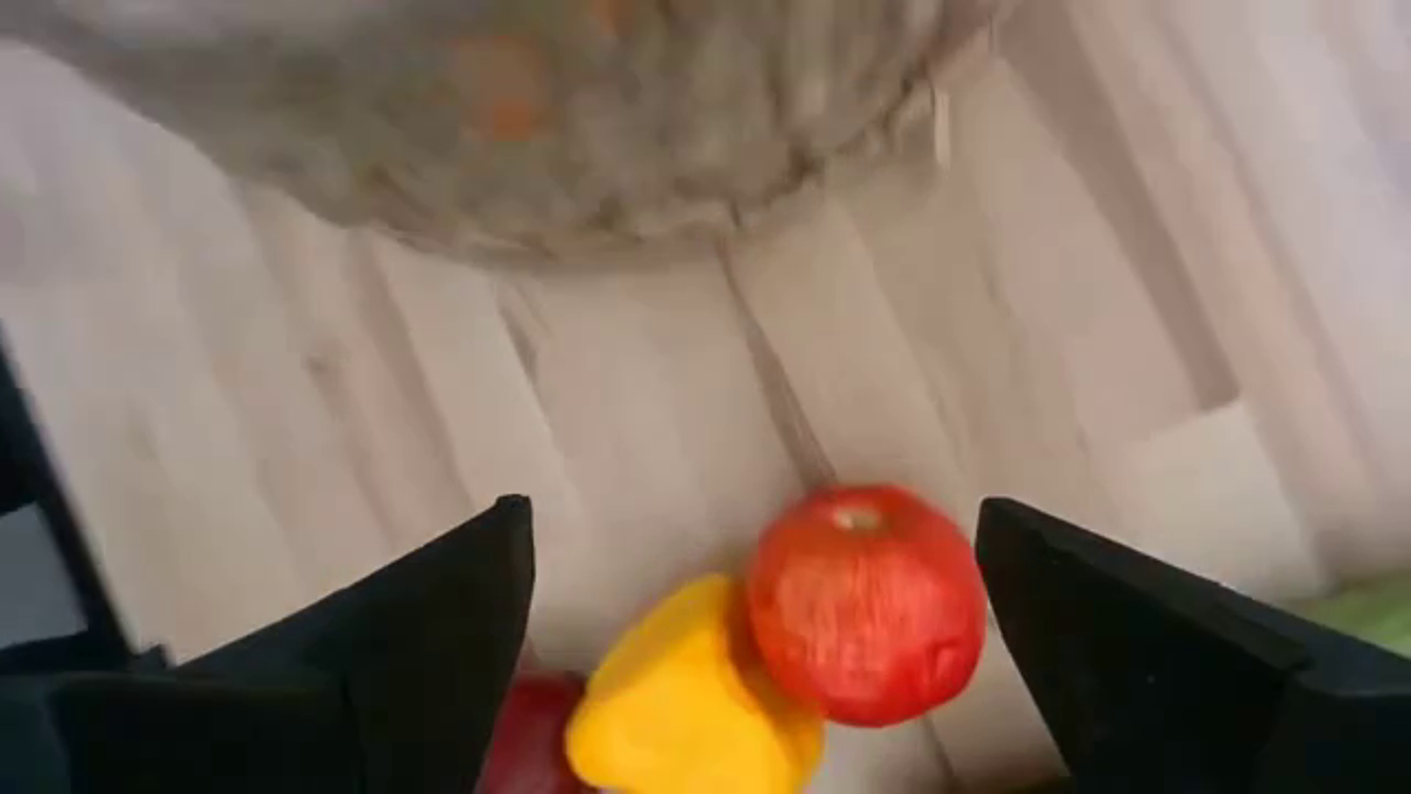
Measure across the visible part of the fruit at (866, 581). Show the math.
Real size ≈ 7.1 cm
Opposite edges: (866, 488), (866, 724)
Size in pixels = 724 - 488 = 236 px
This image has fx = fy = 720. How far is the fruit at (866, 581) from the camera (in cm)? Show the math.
Depth = focal length × real size / size in pixels = 720 × 7.1 / 236 = 21.7 cm
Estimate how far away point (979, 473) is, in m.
0.26
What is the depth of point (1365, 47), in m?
0.23
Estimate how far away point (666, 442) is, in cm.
28.0
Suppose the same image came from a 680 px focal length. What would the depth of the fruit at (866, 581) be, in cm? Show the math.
Depth = focal length × real size / size in pixels = 680 × 7.1 / 236 = 20.5 cm
